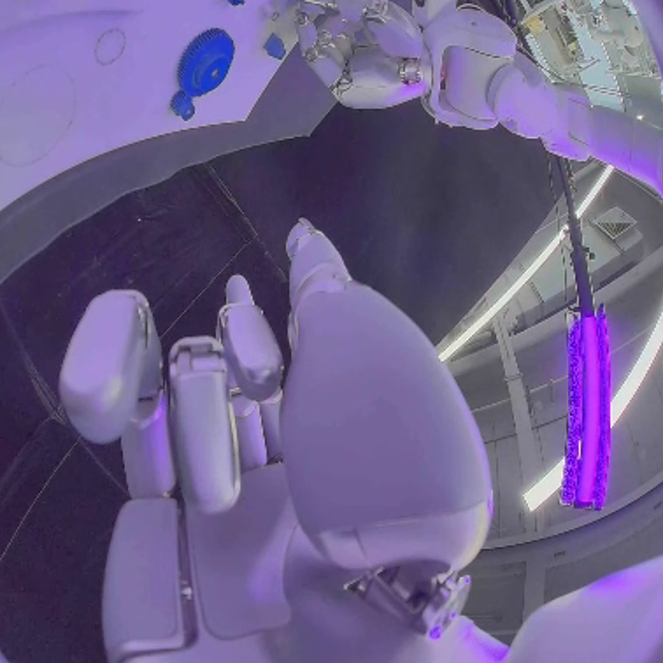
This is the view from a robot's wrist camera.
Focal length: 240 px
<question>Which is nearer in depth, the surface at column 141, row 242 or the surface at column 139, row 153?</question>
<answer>surface at column 139, row 153</answer>
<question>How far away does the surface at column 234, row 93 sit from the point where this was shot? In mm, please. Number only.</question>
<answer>228</answer>
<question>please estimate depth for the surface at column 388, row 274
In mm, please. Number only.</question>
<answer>1056</answer>
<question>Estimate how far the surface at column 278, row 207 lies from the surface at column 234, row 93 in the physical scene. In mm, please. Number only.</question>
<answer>648</answer>
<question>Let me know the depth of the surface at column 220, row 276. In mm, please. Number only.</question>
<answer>779</answer>
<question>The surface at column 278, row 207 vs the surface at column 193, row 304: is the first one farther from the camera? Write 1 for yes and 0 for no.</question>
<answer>1</answer>
